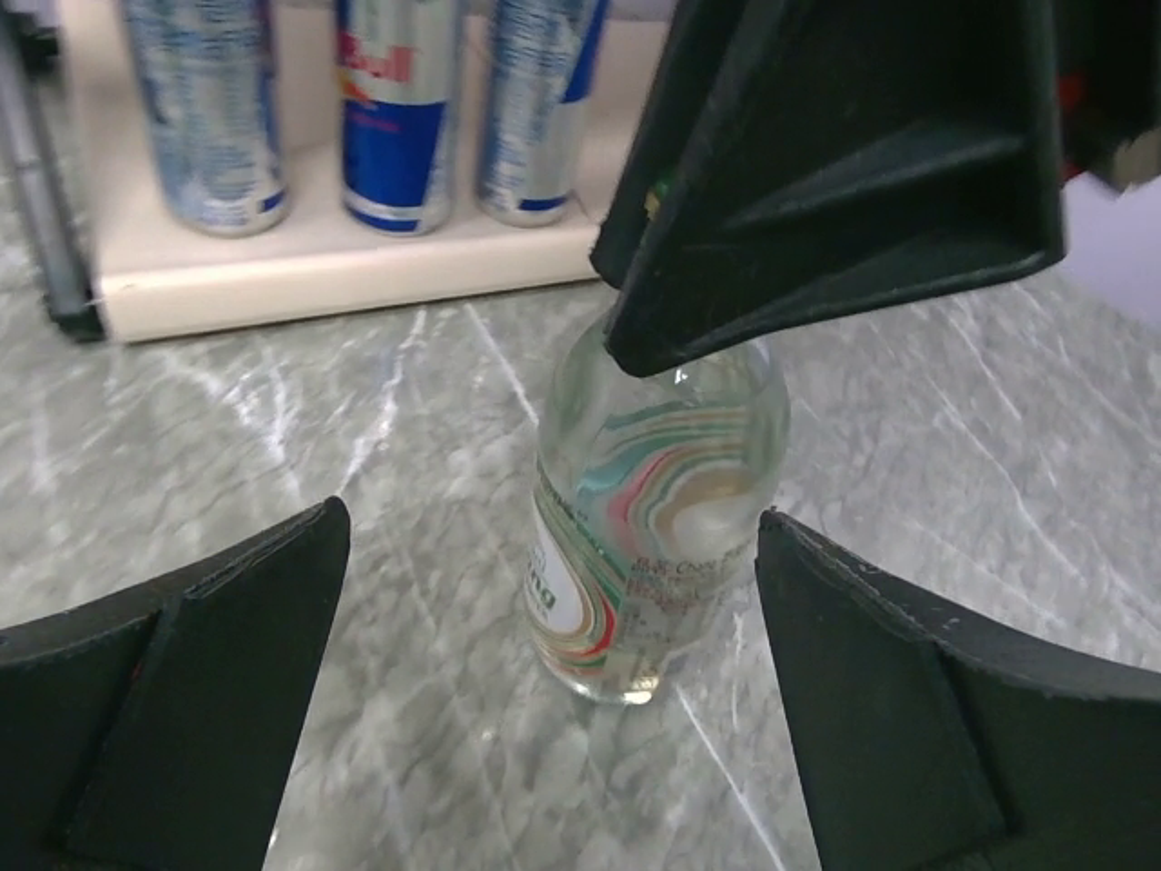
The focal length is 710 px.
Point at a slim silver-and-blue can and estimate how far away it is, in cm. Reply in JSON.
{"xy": [546, 40], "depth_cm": 29.1}
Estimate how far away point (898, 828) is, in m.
0.083
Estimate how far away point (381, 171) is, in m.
0.308
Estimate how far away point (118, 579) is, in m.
0.236
